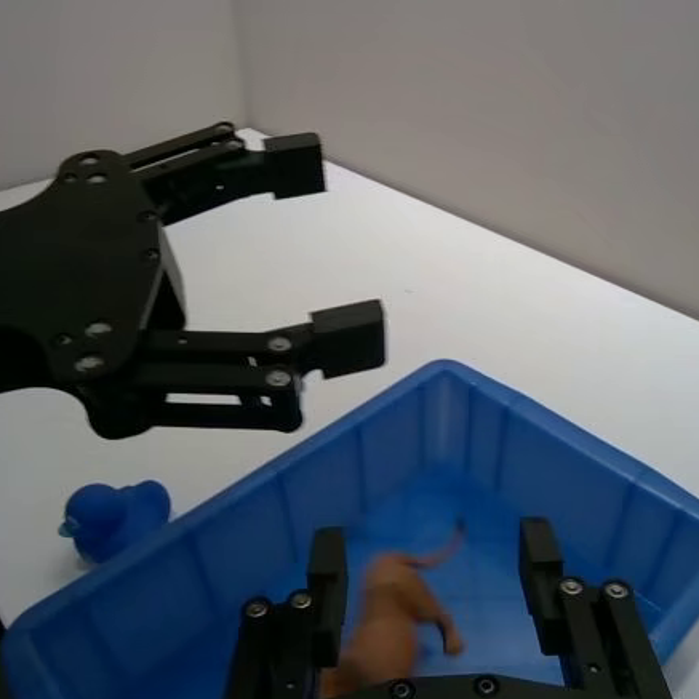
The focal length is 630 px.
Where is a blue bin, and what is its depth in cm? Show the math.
Pixel: (117, 663)
Edges: (8, 632), (674, 483)
Size in pixels = √((674 − 8)² + (632 − 483)²) = 682 px
Real size ≈ 27.2 cm
Distance = focal length × real size ÷ size in pixels = 630 × 27.2 ÷ 682 = 25.1 cm
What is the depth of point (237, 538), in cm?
28.5
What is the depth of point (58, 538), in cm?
35.3
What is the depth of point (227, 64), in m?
0.780
